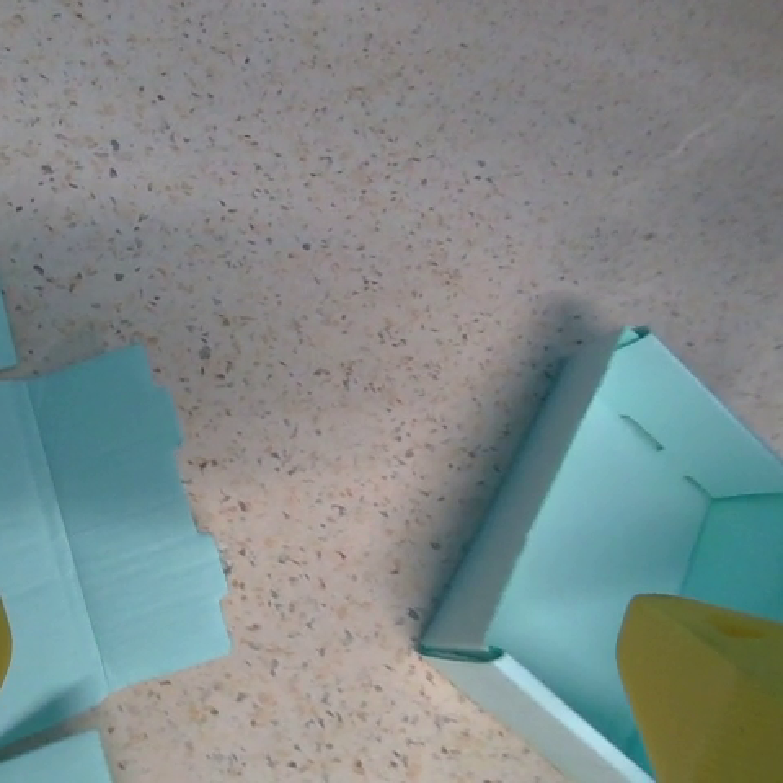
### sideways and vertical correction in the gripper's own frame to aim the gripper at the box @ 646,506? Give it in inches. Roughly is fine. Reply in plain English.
The in-plane displacement from the gripper axis to the box @ 646,506 amounts to 6 in right and 4 in down.

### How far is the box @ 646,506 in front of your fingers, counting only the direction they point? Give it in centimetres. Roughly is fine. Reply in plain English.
Only counting the approach direction, the box @ 646,506 is forward of the fingertip plane by 16 cm.

